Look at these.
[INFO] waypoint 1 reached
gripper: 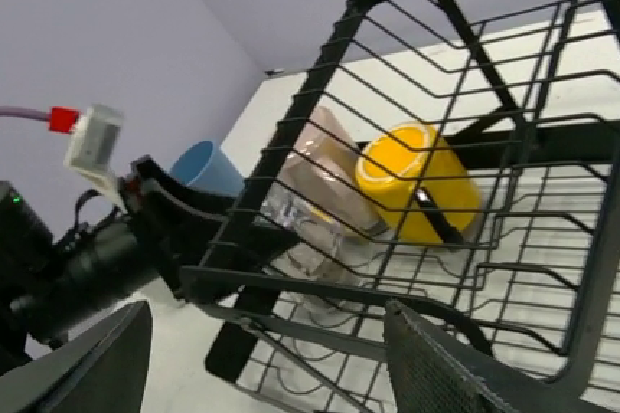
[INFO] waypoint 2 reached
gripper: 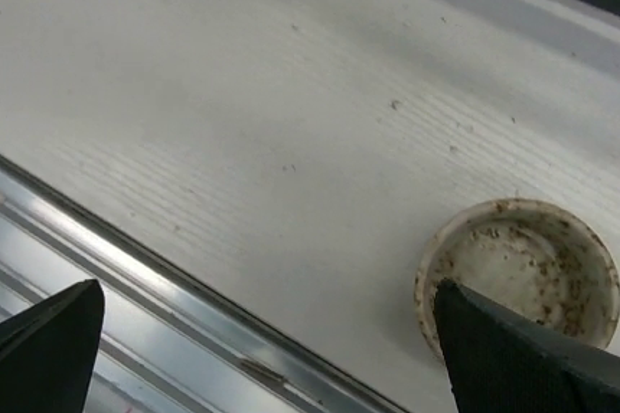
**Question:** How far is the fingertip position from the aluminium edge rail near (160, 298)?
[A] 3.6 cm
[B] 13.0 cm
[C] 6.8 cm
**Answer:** B

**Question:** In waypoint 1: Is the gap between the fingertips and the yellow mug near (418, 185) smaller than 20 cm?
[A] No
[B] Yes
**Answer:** A

